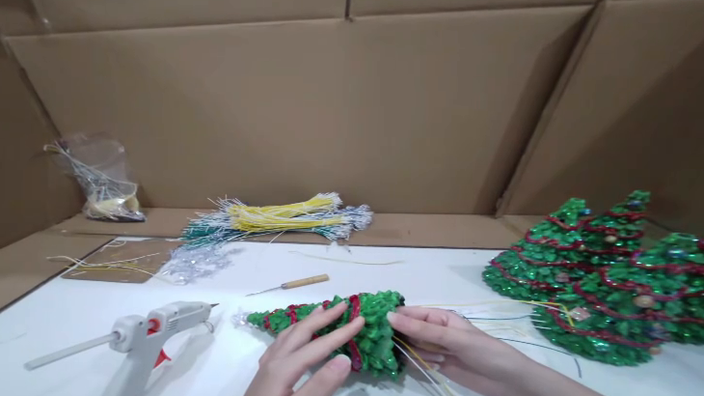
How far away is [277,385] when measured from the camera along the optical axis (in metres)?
0.175

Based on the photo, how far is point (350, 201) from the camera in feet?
2.212

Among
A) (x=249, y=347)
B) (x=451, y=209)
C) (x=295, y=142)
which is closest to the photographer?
(x=249, y=347)

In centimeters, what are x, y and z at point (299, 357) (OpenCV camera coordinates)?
(-3.6, 15.2, 19.5)

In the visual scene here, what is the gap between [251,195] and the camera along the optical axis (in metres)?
0.667

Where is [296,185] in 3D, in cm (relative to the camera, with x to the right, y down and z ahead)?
(-12.2, -3.4, 66.0)

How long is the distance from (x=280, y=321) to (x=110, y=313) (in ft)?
0.763

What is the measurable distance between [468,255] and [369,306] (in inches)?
13.02

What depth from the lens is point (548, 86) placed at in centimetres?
62.9

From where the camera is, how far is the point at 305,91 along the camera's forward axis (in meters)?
0.585

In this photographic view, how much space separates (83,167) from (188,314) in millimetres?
613

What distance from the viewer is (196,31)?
521 mm

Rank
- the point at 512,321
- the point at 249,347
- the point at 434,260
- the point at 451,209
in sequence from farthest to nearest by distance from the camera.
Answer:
the point at 451,209 → the point at 434,260 → the point at 512,321 → the point at 249,347

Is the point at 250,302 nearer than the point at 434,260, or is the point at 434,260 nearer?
the point at 250,302

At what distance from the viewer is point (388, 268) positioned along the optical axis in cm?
47.4

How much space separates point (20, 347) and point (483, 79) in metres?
0.818

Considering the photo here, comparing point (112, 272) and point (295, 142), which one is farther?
point (295, 142)

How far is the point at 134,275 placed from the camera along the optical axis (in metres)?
0.387

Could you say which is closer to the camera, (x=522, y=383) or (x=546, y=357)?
(x=522, y=383)

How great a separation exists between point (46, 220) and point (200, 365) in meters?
0.577

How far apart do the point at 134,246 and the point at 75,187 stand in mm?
307

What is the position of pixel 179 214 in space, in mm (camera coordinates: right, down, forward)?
(-392, 46, 629)

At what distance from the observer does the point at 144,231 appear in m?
0.544
